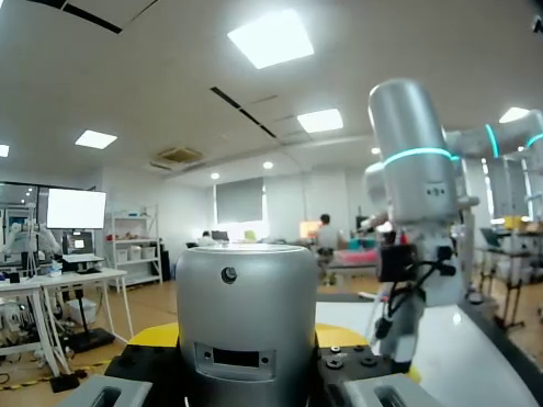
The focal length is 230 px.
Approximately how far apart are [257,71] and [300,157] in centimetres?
261.5

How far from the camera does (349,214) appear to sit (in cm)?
484.4

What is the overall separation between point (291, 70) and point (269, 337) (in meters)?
2.594

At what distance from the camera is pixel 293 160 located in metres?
4.817

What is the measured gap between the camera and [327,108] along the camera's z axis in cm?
299.0

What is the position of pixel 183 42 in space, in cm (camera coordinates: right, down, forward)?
(-72.3, -145.0, 158.0)

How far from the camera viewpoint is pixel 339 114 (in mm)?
3160

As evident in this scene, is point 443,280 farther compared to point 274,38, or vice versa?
point 274,38

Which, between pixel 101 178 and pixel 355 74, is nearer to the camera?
pixel 355 74

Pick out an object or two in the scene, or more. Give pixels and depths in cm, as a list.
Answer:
- probe (247, 284): 6.4 cm

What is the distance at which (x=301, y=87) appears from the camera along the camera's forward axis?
2500 millimetres

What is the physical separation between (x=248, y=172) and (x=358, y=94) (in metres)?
3.299

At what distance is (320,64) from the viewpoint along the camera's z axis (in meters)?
2.071

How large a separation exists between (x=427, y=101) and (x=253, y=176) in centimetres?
535.1

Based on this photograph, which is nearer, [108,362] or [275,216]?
[108,362]

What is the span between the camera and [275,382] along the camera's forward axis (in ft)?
0.196

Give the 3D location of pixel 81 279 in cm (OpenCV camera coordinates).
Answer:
(-138.1, 52.4, 121.0)

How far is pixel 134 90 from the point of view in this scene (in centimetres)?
206.6
